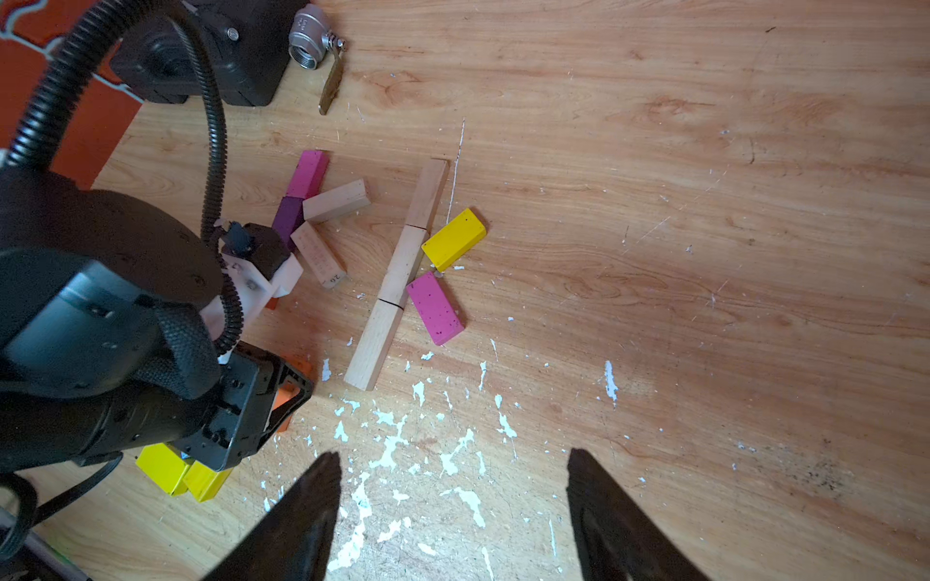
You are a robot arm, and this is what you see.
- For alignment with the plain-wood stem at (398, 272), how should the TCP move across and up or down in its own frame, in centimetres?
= left 5.8, then down 4.5
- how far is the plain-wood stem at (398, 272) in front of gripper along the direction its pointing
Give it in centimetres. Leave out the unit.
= 22.6
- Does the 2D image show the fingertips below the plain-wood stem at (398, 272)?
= yes
